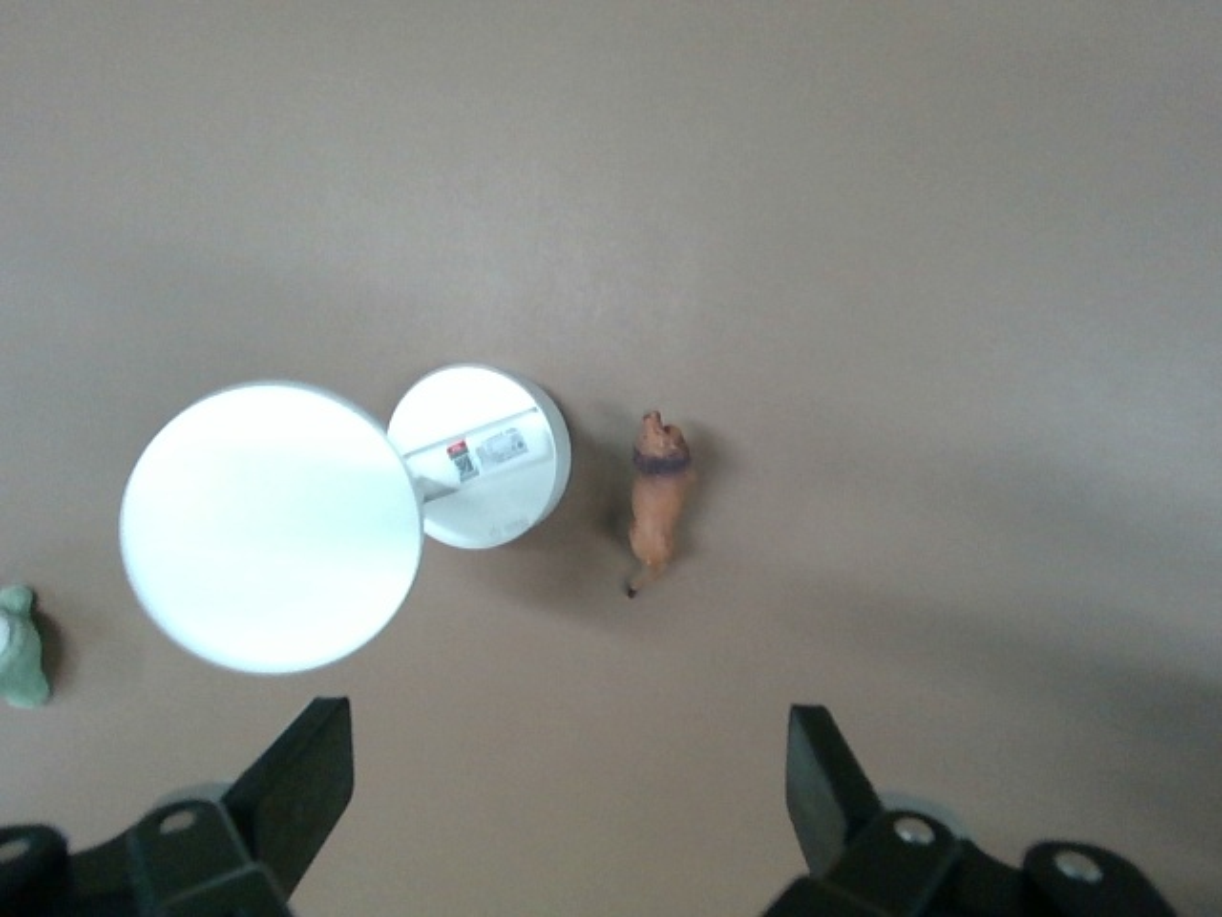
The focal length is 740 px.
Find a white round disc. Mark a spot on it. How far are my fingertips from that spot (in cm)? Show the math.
Where the fingertips would meet: pixel (570, 746), depth ≈ 16.4 cm
White round disc: pixel (270, 520), depth ≈ 29.0 cm
Forward = object depth - fingertip depth = 29.0 - 16.4 = 12.6 cm
Right of the fingertips ≈ -12.6 cm
Down from the fingertips ≈ -4.1 cm
Distance = √(forward² + right² + down²) = √(12.6² + (-12.6)² + (-4.1)²) = 18.3 cm
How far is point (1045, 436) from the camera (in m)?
0.441
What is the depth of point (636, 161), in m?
0.464
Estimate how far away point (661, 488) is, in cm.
42.5
